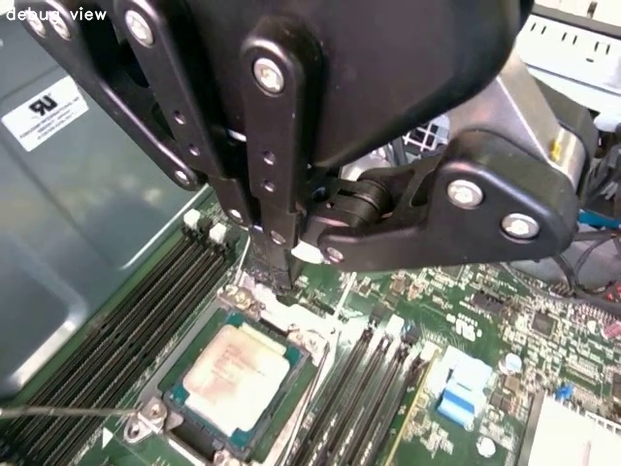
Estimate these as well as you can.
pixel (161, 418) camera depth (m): 0.183
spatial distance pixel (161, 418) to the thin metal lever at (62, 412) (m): 0.050
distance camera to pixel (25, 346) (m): 0.190
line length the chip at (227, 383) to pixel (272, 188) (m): 0.131
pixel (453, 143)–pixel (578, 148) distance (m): 0.026
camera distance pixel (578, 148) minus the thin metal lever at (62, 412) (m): -0.069
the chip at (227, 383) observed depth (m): 0.190
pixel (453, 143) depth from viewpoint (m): 0.072
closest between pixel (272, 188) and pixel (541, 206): pixel (541, 206)
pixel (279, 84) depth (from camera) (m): 0.063
